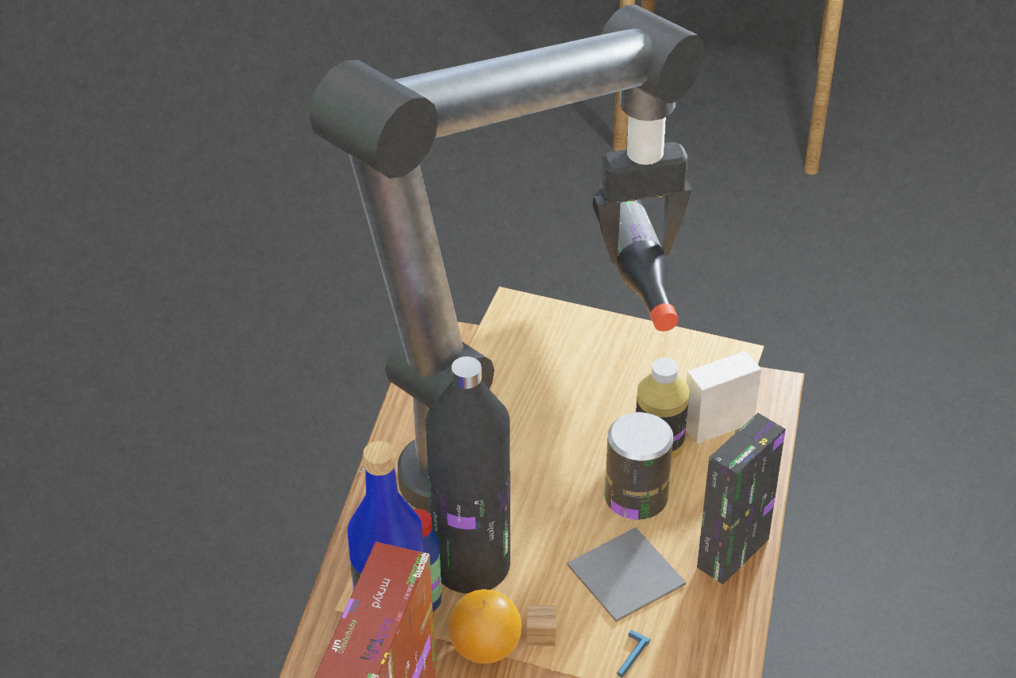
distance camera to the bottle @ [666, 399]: 7 feet
